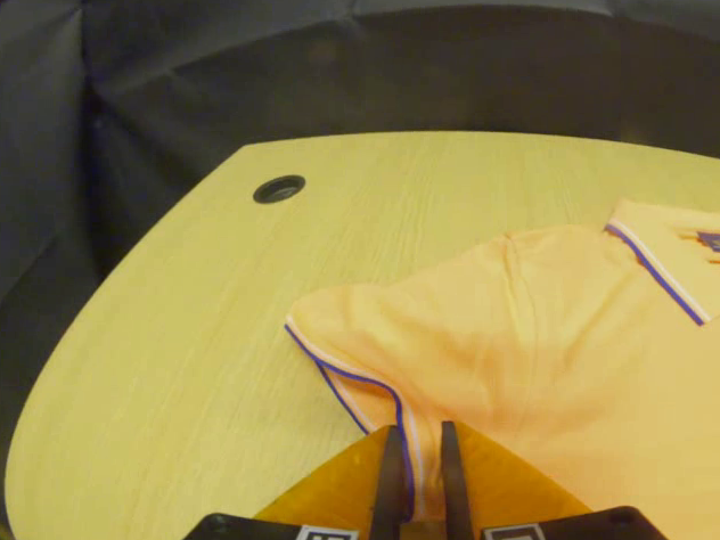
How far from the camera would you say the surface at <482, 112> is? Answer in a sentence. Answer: That's 40.1 centimeters.
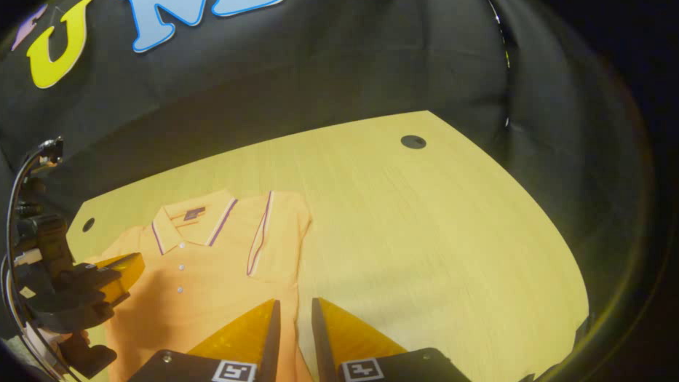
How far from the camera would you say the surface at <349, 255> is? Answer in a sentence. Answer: That's 30.5 centimeters.
